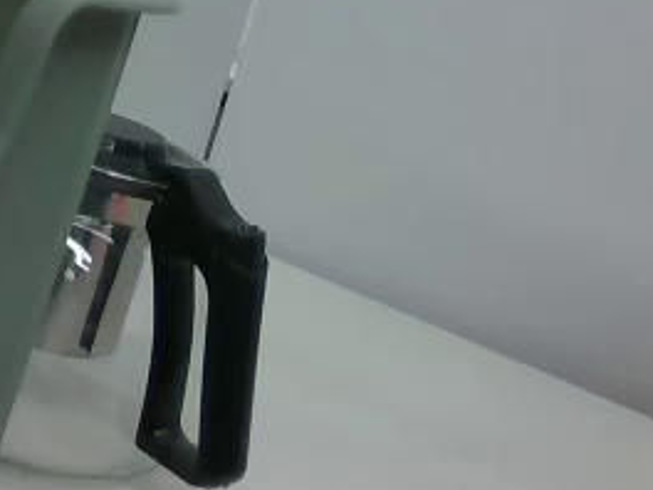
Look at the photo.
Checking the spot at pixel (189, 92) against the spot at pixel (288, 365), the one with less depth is the spot at pixel (288, 365).
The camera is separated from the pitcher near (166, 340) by 53 centimeters.
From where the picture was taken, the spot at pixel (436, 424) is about 75 centimeters away.
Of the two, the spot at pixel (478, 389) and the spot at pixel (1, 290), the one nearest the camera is the spot at pixel (1, 290).
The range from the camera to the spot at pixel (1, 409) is 32 centimeters.
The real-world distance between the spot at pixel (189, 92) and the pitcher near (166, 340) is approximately 44 centimeters.
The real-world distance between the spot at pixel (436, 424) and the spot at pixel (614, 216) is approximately 22 centimeters.
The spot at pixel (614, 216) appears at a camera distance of 90 centimeters.
